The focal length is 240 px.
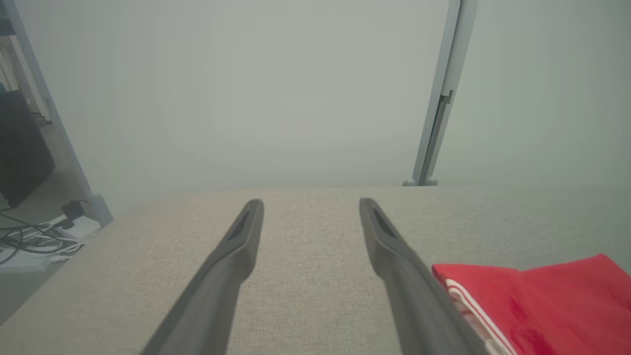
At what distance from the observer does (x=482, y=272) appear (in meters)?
0.214

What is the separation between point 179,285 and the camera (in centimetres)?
25.1

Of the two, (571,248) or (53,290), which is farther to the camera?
(571,248)

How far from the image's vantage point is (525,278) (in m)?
0.223

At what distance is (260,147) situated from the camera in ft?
2.202

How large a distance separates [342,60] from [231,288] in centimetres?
62.6

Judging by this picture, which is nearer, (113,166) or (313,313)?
(313,313)

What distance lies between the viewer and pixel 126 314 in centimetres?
22.2

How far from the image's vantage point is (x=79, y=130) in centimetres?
59.8

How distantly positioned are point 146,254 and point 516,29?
91.8cm

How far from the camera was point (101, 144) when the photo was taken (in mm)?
623

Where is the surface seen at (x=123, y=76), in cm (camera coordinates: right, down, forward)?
(-46.0, -26.5, 55.3)

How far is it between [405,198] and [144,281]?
1.268 feet

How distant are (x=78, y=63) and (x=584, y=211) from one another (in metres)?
1.067

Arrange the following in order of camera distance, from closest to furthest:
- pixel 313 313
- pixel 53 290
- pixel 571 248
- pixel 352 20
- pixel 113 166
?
pixel 313 313
pixel 53 290
pixel 571 248
pixel 352 20
pixel 113 166

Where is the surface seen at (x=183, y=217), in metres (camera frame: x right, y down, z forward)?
(-0.208, 0.047, 0.371)

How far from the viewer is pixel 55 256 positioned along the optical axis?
80.4 cm

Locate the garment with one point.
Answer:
(542, 296)
